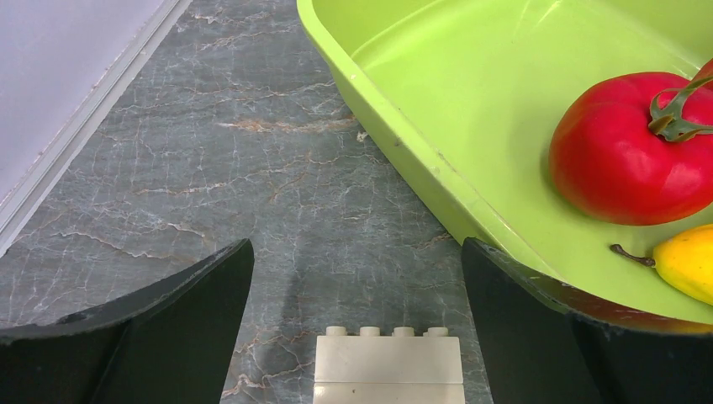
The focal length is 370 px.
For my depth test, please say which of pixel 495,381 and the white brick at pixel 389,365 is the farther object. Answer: white brick at pixel 389,365
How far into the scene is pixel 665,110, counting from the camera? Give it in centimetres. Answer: 17.0
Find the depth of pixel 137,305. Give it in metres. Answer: 0.082
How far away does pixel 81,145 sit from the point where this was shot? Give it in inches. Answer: 9.8
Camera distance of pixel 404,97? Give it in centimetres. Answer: 25.9
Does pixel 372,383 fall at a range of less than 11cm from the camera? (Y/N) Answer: N
